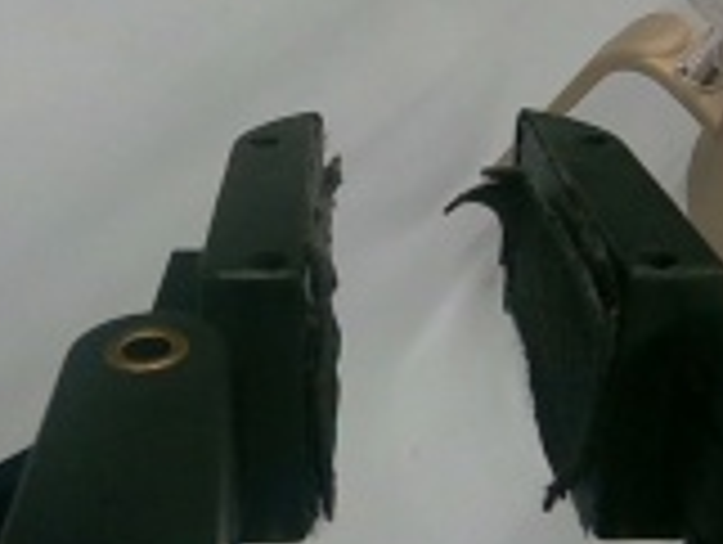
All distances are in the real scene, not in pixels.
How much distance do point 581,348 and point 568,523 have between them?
0.536ft

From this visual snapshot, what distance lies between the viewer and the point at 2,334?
21.7cm

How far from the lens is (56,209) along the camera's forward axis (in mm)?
234

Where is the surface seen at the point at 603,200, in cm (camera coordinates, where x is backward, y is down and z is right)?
(-9.2, -0.7, 2.3)

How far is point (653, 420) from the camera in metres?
0.083

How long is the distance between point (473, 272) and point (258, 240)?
0.181 m

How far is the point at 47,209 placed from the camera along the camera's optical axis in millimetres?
233

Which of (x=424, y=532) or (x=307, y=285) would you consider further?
(x=424, y=532)

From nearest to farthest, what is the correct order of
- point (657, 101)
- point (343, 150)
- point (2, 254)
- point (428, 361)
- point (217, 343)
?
point (217, 343) → point (2, 254) → point (428, 361) → point (343, 150) → point (657, 101)

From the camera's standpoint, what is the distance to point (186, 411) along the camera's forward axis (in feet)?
0.227

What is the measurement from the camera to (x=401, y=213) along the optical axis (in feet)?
0.868

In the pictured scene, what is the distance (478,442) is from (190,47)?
0.132 meters

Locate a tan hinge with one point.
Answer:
[657,60]

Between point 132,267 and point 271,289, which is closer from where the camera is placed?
point 271,289

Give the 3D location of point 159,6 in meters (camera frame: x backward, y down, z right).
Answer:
(-0.271, -0.075, -0.057)

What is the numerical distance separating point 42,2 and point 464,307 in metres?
0.141

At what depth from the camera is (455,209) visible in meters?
0.270

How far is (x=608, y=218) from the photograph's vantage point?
3.50 inches
